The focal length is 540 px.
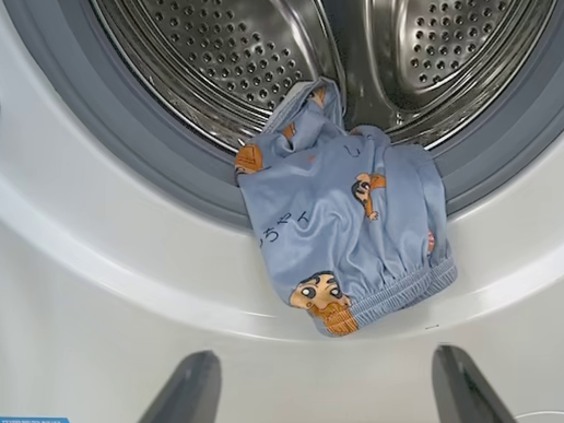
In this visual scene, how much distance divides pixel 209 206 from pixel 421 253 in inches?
5.10

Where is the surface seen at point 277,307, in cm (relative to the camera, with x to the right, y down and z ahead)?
(-0.4, 6.7, 37.1)

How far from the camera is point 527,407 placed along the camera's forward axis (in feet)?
1.287

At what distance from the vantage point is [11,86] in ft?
0.986

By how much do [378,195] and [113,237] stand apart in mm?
168

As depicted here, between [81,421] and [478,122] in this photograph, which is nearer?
[478,122]

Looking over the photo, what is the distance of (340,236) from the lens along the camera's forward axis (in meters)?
0.298

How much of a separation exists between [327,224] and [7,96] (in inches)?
7.16

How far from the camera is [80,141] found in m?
0.316

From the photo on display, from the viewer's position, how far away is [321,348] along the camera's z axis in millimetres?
368

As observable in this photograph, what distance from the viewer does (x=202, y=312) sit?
1.207 feet

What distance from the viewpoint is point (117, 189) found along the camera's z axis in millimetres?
332

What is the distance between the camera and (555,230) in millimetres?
321

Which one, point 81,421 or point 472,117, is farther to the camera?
point 81,421

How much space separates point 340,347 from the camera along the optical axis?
36.5cm

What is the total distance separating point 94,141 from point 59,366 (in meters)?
0.175

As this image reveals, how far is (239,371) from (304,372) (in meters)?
0.047

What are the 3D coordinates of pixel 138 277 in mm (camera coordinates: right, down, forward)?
(-94, 44, 360)

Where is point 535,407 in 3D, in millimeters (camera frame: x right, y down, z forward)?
(199, 154, 392)

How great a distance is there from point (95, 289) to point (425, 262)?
206 mm
